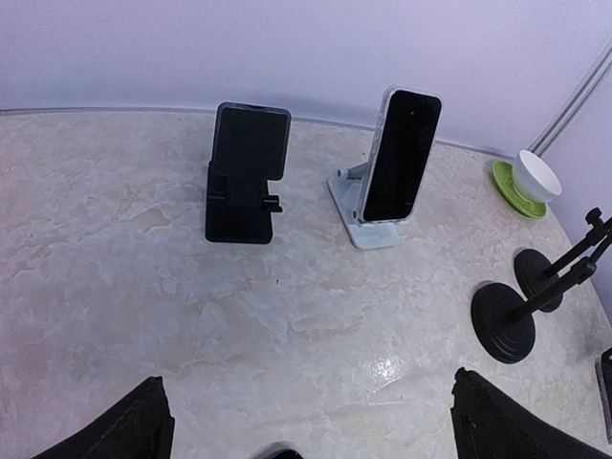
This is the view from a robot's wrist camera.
Query: Quick one: is the white phone stand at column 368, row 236 leftward of the tool tip? Answer yes or no.
Result: no
